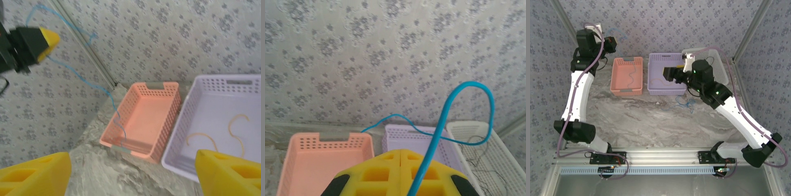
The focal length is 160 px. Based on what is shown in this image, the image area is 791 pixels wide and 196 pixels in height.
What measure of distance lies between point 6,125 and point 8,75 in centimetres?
18.6

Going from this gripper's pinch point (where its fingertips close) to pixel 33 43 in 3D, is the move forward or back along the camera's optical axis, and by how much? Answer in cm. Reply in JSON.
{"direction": "forward", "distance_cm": 17.9}

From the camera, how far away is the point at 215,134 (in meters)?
0.471

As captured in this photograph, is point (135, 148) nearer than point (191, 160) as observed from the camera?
No

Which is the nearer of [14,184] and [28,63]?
[14,184]

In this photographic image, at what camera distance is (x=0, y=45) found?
235mm

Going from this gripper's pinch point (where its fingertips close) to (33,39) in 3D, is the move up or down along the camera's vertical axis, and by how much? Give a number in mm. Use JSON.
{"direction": "up", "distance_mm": 138}

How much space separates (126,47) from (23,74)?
0.427 metres

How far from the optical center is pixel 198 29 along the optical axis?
488 mm

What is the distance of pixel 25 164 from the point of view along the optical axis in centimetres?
7.6

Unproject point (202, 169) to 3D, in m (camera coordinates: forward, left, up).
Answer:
(0.086, -0.039, -0.039)

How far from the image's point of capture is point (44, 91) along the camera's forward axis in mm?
672

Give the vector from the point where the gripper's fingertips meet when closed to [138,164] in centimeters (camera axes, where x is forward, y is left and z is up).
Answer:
(42.9, -2.5, -18.1)

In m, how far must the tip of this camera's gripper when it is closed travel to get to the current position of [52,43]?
0.283

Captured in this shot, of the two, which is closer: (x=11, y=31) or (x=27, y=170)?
(x=27, y=170)

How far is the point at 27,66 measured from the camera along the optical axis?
0.917 feet

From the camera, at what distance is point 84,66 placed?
2.668 ft

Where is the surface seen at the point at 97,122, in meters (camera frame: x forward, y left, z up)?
(0.764, 0.162, -0.117)

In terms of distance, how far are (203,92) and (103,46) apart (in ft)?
1.625

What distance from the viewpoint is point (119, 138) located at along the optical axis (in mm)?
625

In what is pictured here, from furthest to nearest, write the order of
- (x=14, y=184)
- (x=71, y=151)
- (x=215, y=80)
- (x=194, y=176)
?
(x=71, y=151) → (x=215, y=80) → (x=194, y=176) → (x=14, y=184)

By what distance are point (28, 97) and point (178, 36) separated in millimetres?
610

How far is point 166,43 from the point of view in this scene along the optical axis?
0.582 metres

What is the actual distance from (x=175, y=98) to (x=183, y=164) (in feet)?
0.689

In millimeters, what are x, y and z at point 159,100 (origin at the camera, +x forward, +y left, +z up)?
(669, -120, -9)

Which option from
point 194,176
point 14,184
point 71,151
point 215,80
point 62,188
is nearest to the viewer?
point 14,184

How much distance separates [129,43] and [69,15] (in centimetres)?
30.5
